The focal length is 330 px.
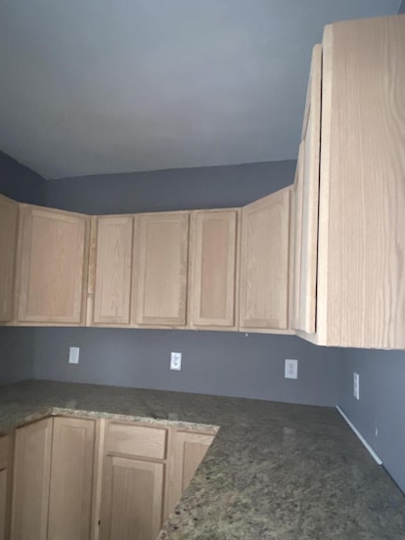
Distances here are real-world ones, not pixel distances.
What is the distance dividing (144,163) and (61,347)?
1.56 metres

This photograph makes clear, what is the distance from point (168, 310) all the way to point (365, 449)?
1312 millimetres

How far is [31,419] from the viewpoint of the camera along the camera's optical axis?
171 cm

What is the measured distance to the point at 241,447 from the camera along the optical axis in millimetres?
1347

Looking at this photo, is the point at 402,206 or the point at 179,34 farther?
the point at 179,34

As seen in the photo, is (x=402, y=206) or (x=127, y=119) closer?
(x=402, y=206)

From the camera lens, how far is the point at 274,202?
180 cm

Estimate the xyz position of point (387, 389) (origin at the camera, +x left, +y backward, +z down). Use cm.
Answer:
(-67, -116, 44)

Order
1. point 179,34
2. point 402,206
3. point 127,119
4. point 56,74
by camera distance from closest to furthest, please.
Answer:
point 402,206
point 179,34
point 56,74
point 127,119

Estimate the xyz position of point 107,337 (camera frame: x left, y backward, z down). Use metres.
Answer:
(0.74, -2.49, 0.53)

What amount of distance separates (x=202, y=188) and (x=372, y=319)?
77.9 inches

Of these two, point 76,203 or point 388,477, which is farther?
point 76,203

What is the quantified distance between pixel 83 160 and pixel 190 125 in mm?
933

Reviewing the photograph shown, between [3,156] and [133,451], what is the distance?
2.17m

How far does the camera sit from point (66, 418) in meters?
1.86

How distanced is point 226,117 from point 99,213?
50.2 inches

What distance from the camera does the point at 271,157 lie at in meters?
2.37

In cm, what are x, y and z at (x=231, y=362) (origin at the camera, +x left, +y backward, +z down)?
(-20, -227, 66)

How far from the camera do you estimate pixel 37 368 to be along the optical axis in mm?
2564

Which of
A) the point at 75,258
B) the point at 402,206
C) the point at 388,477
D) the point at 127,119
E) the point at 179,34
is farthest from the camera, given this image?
the point at 75,258

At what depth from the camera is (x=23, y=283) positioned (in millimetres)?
2114

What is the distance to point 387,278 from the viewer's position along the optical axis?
0.69 m

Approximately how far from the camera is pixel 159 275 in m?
2.19
